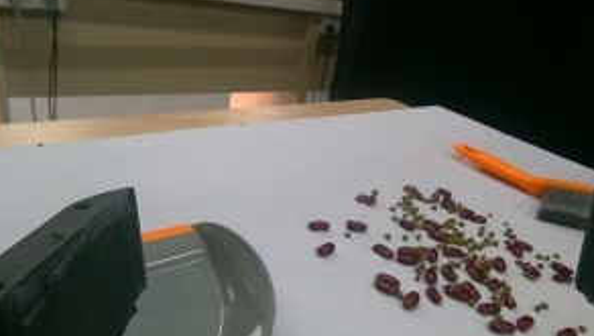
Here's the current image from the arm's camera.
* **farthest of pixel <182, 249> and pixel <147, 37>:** Pixel <147, 37>
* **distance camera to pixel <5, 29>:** 1.28 metres
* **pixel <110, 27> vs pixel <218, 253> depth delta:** 1.14 metres
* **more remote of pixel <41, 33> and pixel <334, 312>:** Pixel <41, 33>
